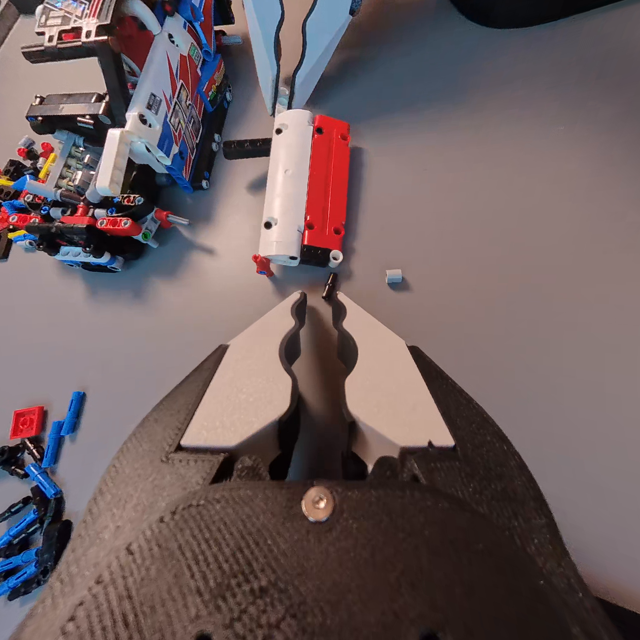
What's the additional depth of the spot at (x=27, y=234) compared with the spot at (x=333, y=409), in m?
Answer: 0.053m
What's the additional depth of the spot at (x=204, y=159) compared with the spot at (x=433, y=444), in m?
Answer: 0.124m
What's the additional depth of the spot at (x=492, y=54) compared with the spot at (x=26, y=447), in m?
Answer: 0.037m
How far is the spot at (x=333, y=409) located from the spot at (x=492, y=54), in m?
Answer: 0.263m
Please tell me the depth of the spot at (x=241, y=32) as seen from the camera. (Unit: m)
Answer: 0.229m
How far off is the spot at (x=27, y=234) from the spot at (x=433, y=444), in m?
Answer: 0.285m
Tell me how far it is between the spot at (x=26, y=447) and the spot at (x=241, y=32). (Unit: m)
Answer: 0.341m
